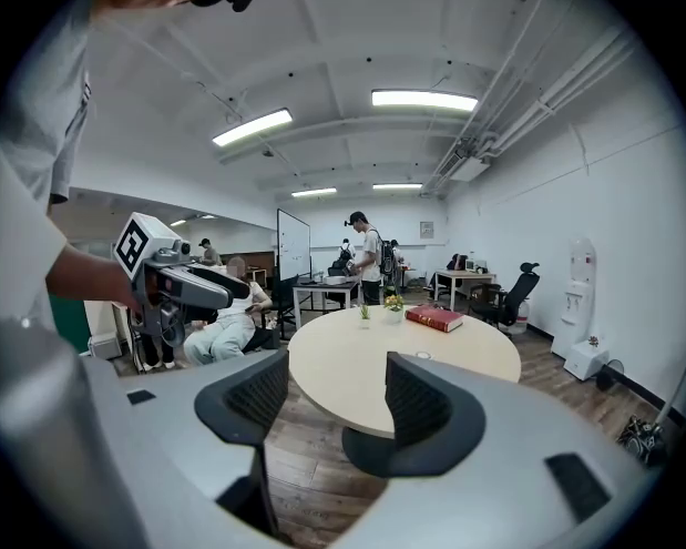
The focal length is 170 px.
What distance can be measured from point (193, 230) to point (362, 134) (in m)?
7.557

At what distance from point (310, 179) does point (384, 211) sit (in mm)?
2473

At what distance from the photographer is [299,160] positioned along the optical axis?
11.477 ft

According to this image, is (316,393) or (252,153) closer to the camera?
(316,393)

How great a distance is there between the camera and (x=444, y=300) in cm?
376.7

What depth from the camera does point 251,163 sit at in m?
3.360

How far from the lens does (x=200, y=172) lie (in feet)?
8.144

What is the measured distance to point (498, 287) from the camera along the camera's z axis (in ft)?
6.759

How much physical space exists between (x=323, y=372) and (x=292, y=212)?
5.881 meters

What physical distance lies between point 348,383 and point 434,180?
5.314m

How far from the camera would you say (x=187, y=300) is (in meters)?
0.137

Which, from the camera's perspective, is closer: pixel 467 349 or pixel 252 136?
pixel 467 349

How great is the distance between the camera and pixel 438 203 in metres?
4.860

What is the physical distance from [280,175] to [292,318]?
154.62 inches

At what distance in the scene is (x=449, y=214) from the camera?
462.2 centimetres

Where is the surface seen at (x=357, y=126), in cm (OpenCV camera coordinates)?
(26.1, -262.5, 240.3)

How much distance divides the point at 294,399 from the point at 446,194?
20.658ft

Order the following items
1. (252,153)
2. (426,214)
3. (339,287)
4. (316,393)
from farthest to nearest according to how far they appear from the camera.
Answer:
(426,214), (252,153), (339,287), (316,393)

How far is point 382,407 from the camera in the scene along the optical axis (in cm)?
34.4

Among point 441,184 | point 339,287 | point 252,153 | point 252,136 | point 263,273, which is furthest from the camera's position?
point 263,273

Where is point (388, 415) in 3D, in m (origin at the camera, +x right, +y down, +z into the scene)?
(0.106, 0.328, 0.318)

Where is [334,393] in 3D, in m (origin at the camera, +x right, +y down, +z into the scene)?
(-0.024, 0.323, 0.403)

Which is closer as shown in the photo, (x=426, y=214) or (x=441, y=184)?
(x=441, y=184)
